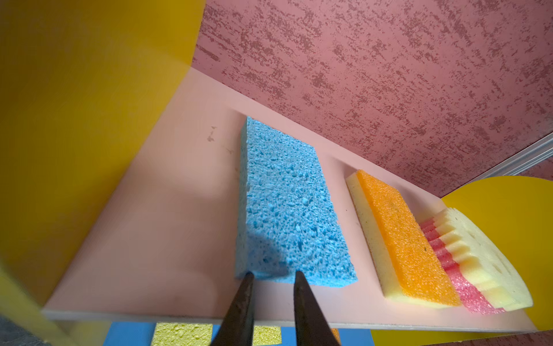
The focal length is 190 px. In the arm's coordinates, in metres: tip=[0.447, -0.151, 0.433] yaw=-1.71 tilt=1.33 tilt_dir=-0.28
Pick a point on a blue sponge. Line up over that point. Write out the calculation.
Blue sponge: pixel (290, 238)
Where the gripper would land: (272, 284)
Offset right in the image: about 0.011 m
Offset up in the image: about 0.024 m
Image right, in the arm's axes = (cos(yaw), sin(yaw)) = (cos(-1.71), sin(-1.71)) = (-0.139, -0.990)
Image up, in the arm's axes = (-sin(yaw), cos(yaw)) = (0.990, -0.139)
Move = offset right * image right + offset up * image up = 0.011 * (-0.139, -0.990) + 0.024 * (0.990, -0.139) = (0.022, -0.014) m
Goal = tip + move = (0.447, -0.151) + (0.022, -0.014) = (0.469, -0.165) m
Length of the move = sqrt(0.022^2 + (-0.014)^2) = 0.026 m
Lined up to begin with (within 0.02 m)? 0.026 >= 0.02, so no
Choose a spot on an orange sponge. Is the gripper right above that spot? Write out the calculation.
Orange sponge: pixel (413, 279)
Where the gripper would land: (272, 284)
Offset right in the image: about 0.118 m
Offset up in the image: about 0.020 m
Image right, in the arm's axes = (cos(yaw), sin(yaw)) = (cos(-1.71), sin(-1.71)) = (-0.139, -0.990)
Image up, in the arm's axes = (-sin(yaw), cos(yaw)) = (0.990, -0.139)
Move = offset right * image right + offset up * image up = 0.118 * (-0.139, -0.990) + 0.020 * (0.990, -0.139) = (0.003, -0.120) m
Goal = tip + move = (0.447, -0.151) + (0.003, -0.120) = (0.450, -0.271) m
Length of the move = sqrt(0.003^2 + (-0.120)^2) = 0.120 m
Lined up (within 0.02 m)? 0.120 >= 0.02, so no
